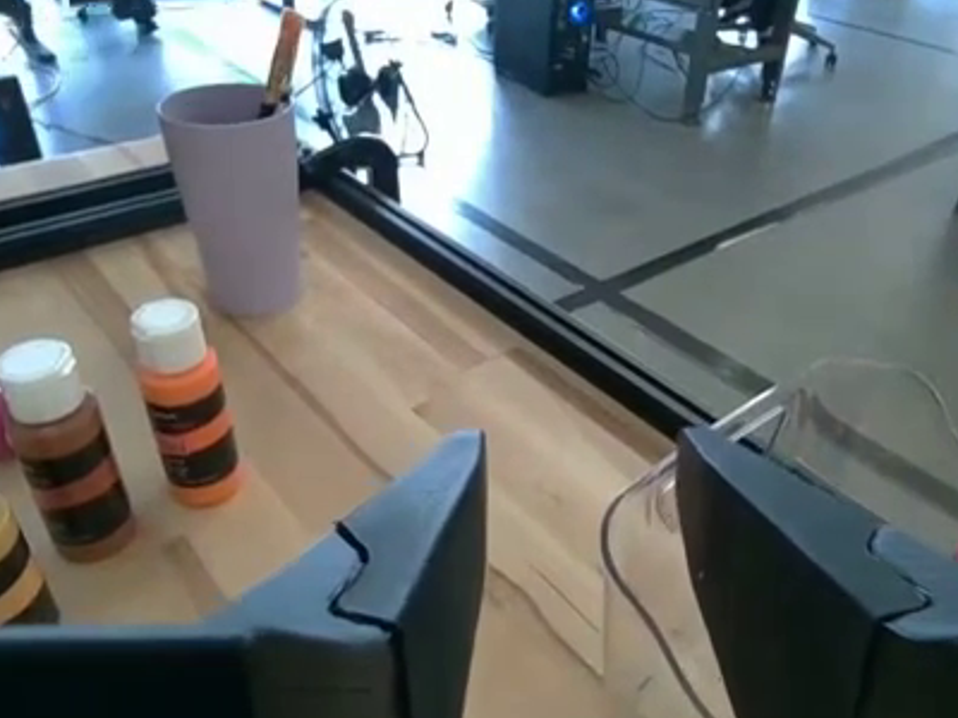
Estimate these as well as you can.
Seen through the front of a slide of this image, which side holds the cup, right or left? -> left
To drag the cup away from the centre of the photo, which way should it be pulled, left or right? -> left
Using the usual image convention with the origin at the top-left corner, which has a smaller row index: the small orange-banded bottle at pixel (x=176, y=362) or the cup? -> the cup
